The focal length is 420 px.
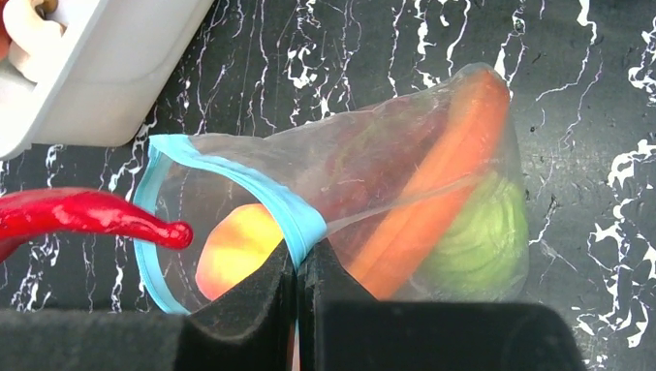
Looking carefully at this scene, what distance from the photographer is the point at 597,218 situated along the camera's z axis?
33.0 cm

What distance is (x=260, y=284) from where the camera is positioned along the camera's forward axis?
102 millimetres

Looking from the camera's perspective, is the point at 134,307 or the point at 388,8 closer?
the point at 388,8

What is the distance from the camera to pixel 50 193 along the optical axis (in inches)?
6.10

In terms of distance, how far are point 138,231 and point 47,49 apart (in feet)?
1.44

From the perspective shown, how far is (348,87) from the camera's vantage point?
399 mm

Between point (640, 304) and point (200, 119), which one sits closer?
point (640, 304)

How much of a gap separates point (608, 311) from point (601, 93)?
0.563ft

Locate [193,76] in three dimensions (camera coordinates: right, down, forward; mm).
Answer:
(-146, -119, 455)

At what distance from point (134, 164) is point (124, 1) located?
19.3 centimetres

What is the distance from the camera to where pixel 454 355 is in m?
0.03

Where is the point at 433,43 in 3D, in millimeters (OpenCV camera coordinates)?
(94, -127, 376)

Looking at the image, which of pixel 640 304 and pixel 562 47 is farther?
pixel 562 47

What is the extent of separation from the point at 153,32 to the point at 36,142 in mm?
144

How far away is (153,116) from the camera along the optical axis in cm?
47.0

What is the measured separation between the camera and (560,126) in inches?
13.44

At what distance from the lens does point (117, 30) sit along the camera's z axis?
35.2 cm
